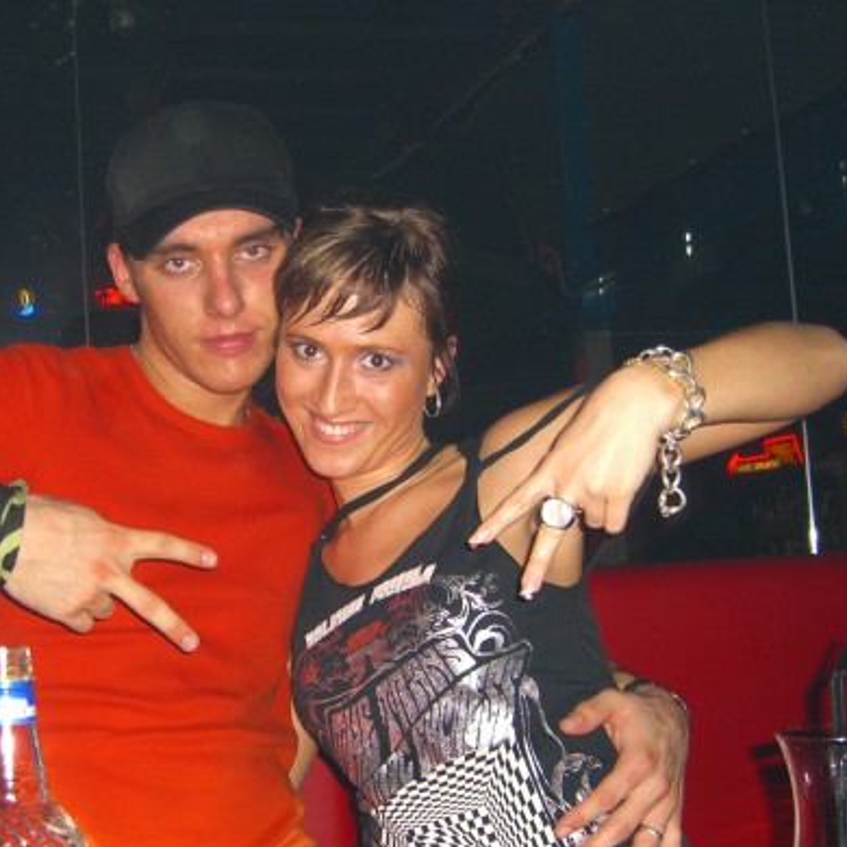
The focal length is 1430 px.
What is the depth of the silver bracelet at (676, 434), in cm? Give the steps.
Edge pixels: (647, 348), (681, 513)
Physical size ≈ 12.6 cm
Size in pixels = √((681 - 647)² + (513 - 348)²) = 168 px
Distance from the camera = focal length × physical size / size in pixels = 1430 × 12.6 / 168 = 107.2 cm
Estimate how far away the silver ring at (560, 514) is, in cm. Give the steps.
Edge pixels: (538, 514), (577, 514)
Physical size ≈ 2.8 cm
Size in pixels = 577 - 538 = 39 px
Distance from the camera = focal length × physical size / size in pixels = 1430 × 2.8 / 39 = 102.7 cm
